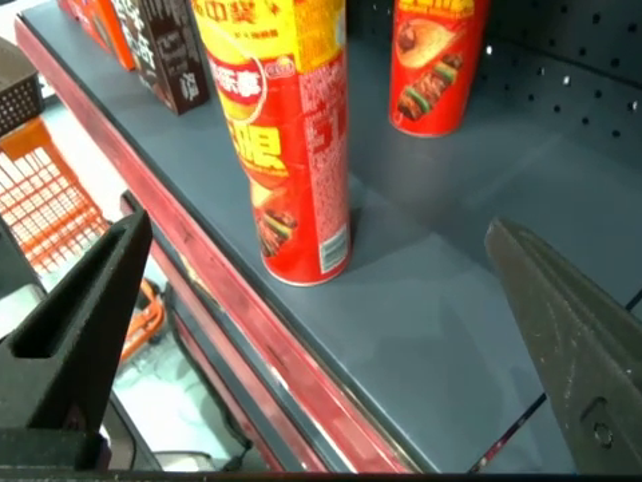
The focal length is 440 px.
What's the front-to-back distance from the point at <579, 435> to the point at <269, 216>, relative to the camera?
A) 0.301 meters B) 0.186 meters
B
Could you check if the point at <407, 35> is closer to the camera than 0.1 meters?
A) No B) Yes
A
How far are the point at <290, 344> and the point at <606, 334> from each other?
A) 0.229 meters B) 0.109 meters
A
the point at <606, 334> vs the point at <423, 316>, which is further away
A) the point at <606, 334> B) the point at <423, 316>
B
